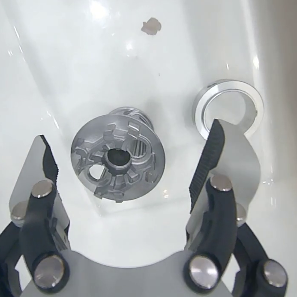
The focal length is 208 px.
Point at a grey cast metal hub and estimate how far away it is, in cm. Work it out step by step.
Location: (118, 164)
Edges: (99, 116), (136, 198)
Apparent size = √((136 - 99)² + (198 - 116)²) = 90 px
Real size ≈ 6.0 cm
Depth = focal length × real size / apparent size = 208 × 6.0 / 90 = 13.9 cm
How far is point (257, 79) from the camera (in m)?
0.156
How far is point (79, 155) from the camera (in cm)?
13.0
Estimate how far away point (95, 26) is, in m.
0.157
